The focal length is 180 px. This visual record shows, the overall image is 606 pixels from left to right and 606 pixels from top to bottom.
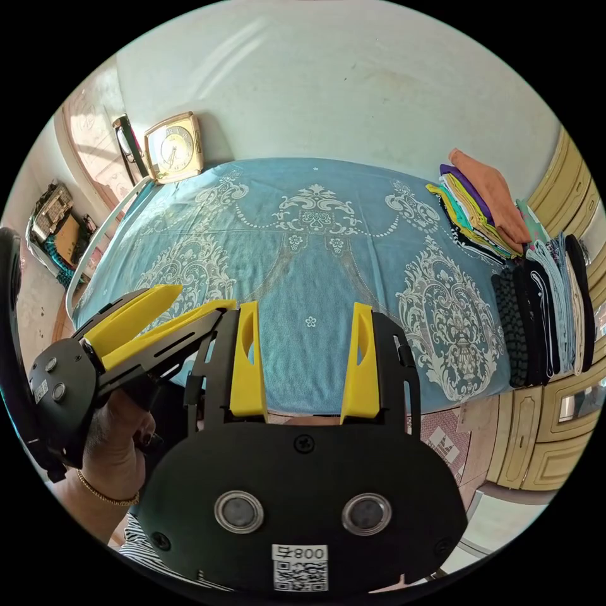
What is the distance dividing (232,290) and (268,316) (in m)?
0.139

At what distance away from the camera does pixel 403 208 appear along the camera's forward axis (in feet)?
2.123

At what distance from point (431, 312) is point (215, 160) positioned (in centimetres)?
140.8

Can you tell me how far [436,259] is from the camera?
1.745 feet

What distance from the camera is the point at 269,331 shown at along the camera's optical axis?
1.421 ft

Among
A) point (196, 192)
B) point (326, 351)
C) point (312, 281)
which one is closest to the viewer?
point (326, 351)

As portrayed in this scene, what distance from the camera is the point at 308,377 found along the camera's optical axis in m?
0.388

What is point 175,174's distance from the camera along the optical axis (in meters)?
0.770

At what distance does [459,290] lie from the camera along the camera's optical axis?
0.482m

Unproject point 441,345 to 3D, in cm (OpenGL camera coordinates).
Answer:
(38.8, -10.7, -40.9)

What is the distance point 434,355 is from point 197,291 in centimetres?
70.9

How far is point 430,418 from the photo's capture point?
2.761 ft

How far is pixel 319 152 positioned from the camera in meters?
0.797

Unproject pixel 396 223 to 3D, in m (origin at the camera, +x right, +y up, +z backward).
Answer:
(0.361, 0.331, -0.603)

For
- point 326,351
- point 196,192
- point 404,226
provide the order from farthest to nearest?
point 196,192
point 404,226
point 326,351

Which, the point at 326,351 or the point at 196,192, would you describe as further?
the point at 196,192

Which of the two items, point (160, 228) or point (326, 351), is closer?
point (326, 351)

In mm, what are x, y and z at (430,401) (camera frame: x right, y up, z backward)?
(326, -242, -353)

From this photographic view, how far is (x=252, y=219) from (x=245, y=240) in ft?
0.363

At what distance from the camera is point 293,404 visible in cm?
36.9

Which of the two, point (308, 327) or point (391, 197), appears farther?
point (391, 197)

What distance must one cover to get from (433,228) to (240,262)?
0.790 m

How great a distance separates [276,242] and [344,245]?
223 millimetres
